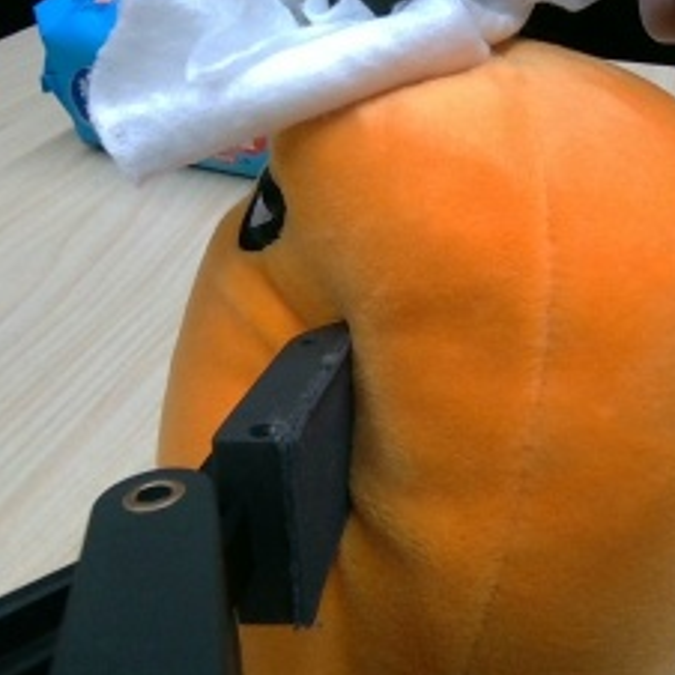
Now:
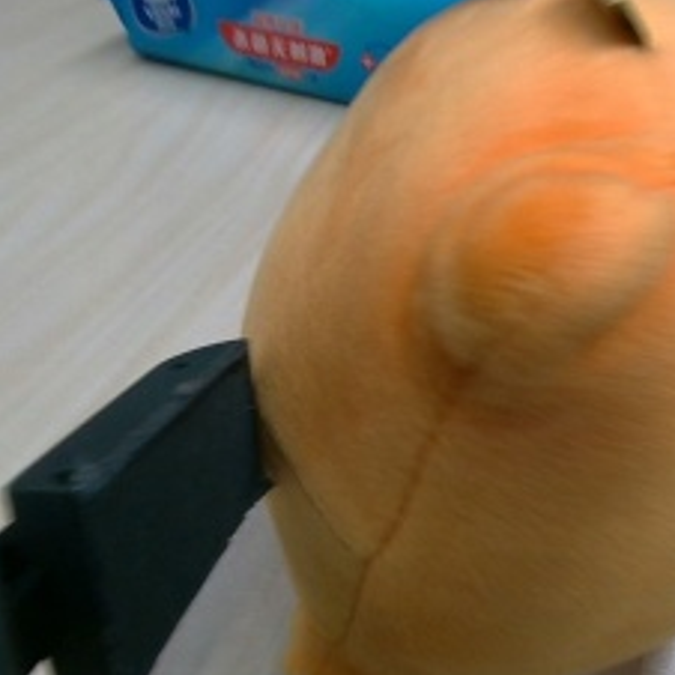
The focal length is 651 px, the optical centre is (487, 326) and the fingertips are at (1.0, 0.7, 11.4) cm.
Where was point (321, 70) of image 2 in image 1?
[252, 153]
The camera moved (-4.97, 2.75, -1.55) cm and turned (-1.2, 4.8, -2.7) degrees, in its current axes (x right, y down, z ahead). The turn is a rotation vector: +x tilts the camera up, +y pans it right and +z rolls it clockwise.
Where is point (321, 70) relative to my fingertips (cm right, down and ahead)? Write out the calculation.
Same point in image 1: (252, 153)
Lens distortion: small
With the camera's turn undone = (252, 153) rotated by (1.2, -4.8, 2.7) degrees = (196, 119)
Parallax in x = 196 - 321 = -125 px
Pixels from centre = 196 - 487 = -291 px
Depth = (focal length · move right - pixels from centre · move ahead) / parallax = (651 · (-4.97) - (-291) · (-1.55)) / (-125) = (-3235.47 - 451.05) / (-125) = -3686.52 / (-125) = 29.5 cm
Right of the camera = (x - centre x) · depth / focal length = (321 - 487) · 29.5 / 651 = -7.5 cm
Down from the camera = (y - centre y) · depth / focal length = (70 - 326) · 29.5 / 651 = -11.6 cm
Offset = (right, down, depth) - fingertips = (-7.5, -11.6, 29.5) - (1.0, 0.7, 11.4) = (-8.5, -12.3, 18.1) cm
Between the fingers? no
